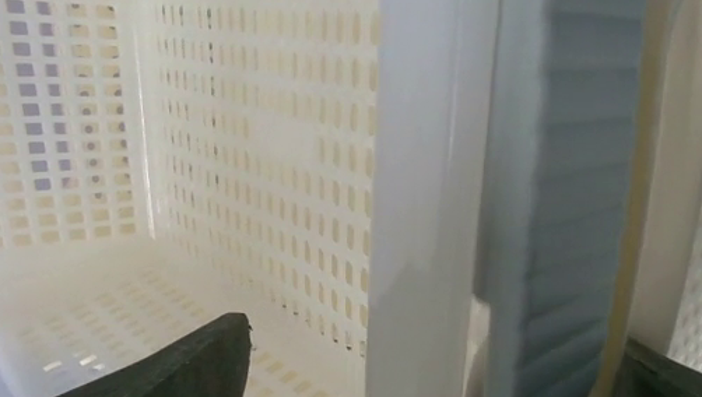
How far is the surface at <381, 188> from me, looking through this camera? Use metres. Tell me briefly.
The range from the camera to the surface at <381, 188> is 0.079 metres.
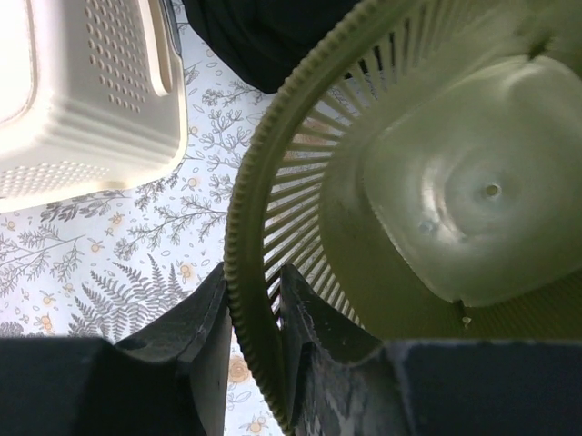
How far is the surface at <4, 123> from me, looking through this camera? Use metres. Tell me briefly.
The range from the camera to the surface at <4, 123> is 0.220 metres.
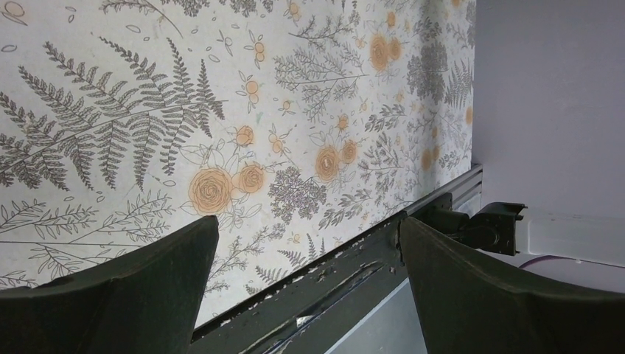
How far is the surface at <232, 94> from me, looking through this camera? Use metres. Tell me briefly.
The range from the camera to the surface at <232, 94> is 0.270 metres.
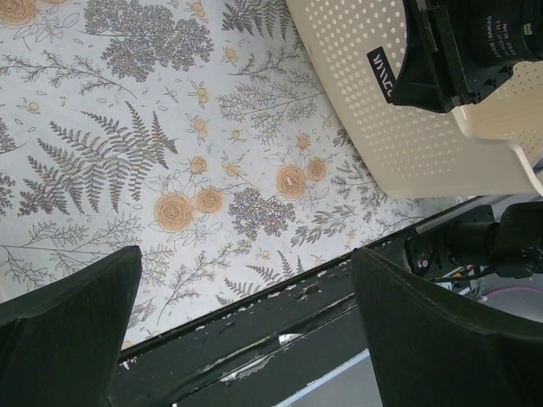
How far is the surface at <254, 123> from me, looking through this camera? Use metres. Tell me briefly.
The range from the camera to the surface at <254, 123> is 0.424 metres.
